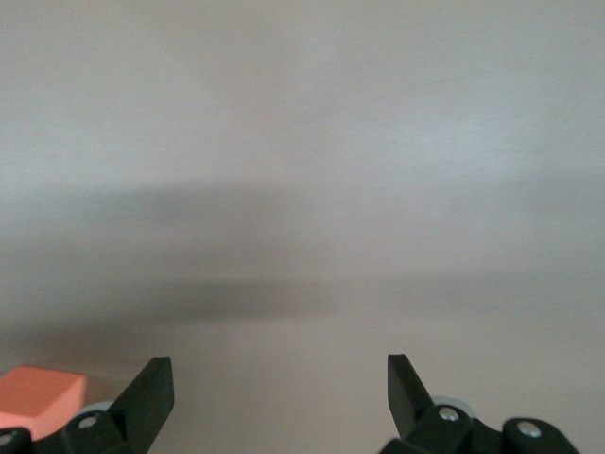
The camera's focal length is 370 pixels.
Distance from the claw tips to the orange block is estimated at 24.6 cm.
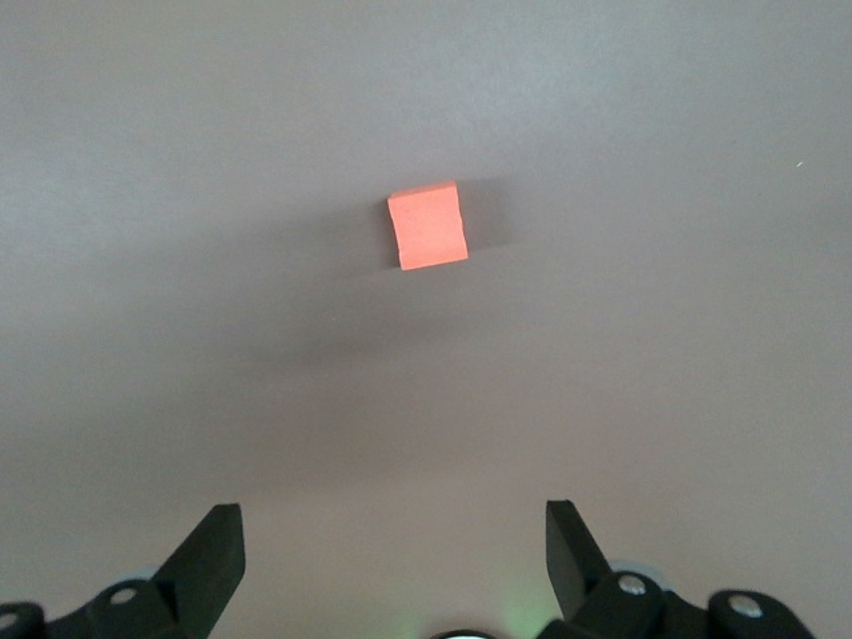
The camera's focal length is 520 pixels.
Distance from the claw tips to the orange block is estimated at 32.0 cm.
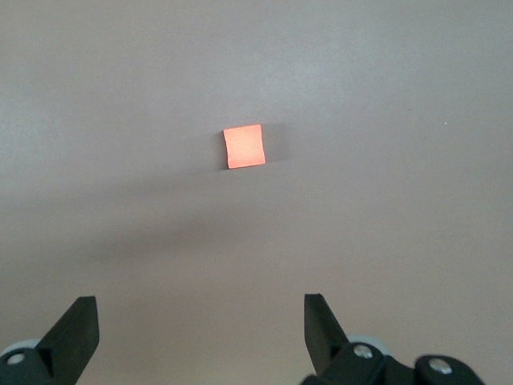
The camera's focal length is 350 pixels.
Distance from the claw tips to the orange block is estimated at 41.9 cm.
